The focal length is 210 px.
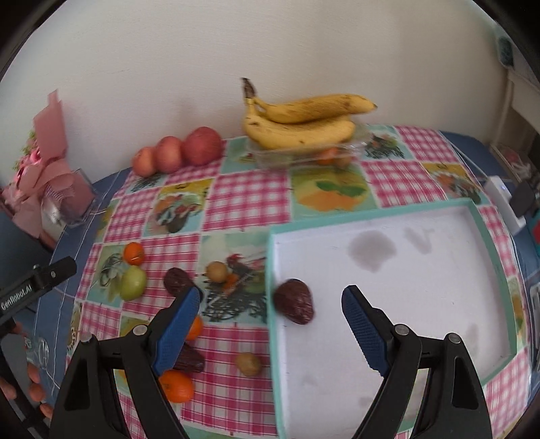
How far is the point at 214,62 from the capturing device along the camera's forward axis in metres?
0.285

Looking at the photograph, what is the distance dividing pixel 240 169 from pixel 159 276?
0.220 m

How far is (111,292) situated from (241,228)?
23.9 cm

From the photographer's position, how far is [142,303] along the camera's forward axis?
23.4 cm

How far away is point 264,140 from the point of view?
10.42 inches

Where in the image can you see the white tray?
(486, 236)

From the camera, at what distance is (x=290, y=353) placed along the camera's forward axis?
0.172 meters

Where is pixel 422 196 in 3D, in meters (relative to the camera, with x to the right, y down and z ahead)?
(0.218, -0.051, 0.234)

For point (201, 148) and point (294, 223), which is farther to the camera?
point (201, 148)

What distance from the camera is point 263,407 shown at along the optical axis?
147 mm

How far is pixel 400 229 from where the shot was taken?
21.6 cm

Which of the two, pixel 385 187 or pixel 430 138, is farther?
pixel 430 138

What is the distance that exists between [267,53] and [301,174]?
24.4 cm

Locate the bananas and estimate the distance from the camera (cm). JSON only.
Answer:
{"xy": [300, 128], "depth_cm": 27.8}

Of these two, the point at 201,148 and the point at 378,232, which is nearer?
the point at 378,232

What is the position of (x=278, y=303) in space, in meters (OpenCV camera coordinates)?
(0.008, 0.065, 0.182)

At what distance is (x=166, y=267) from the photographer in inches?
10.21

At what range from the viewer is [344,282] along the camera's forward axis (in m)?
0.200

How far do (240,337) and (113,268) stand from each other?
25.5 centimetres
